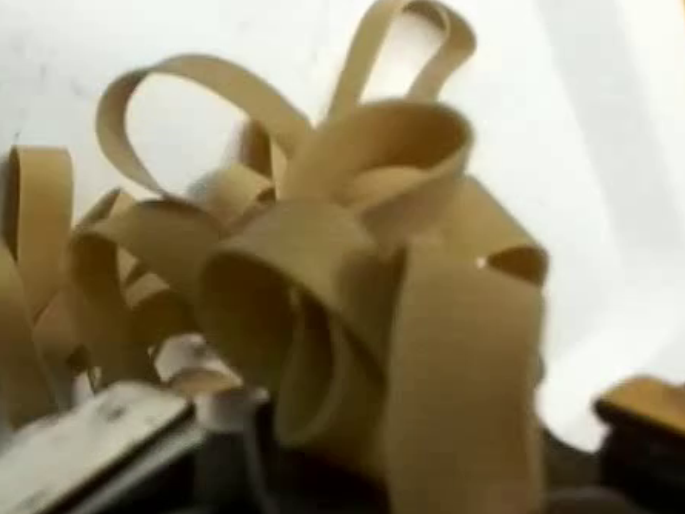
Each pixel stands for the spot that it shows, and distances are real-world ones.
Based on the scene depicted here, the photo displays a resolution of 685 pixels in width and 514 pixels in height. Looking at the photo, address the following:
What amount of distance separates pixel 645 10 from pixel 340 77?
3.74 inches

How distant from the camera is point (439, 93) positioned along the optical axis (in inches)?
13.16

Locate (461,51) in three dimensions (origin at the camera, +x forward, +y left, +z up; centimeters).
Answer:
(32.8, -3.2, 5.8)

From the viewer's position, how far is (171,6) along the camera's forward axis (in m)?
0.29

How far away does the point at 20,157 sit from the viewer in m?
0.27

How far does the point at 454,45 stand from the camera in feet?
1.07

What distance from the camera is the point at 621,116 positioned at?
0.36 meters

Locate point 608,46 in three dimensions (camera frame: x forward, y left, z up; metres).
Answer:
(0.350, -0.076, 0.061)

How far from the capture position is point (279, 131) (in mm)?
312

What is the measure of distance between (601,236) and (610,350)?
4.4 cm

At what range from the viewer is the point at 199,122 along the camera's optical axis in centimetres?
30.1

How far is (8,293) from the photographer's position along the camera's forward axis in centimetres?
27.0

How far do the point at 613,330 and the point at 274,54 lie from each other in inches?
6.59

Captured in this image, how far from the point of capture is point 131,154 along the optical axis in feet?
0.96

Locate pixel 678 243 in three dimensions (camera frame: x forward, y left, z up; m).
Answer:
(0.399, -0.108, 0.004)
